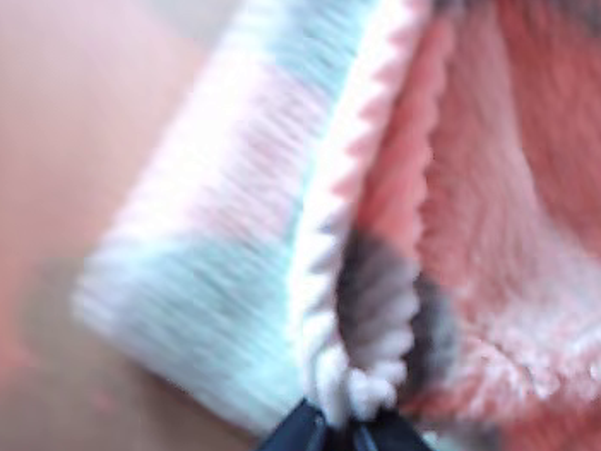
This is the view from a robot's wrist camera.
[request] What's the distance from my viewpoint to point column 142, row 228?
[reply] 19.7 centimeters.
[request] If I'm looking through this camera, how far away is point column 221, row 189?
[reply] 19.4 centimeters.
[request] does point column 406, row 52 sit further than 25 centimeters away from the lens
[reply] No.
[request] Between point column 221, row 264 and point column 74, row 114, which is nearer the lens?
[reply] Point column 221, row 264.
[request] What's the range from the camera to point column 4, row 38?
[reply] 22.8 centimeters.
[request] What's the distance to point column 232, row 247 from the camera position?
[reply] 18.9 centimeters.
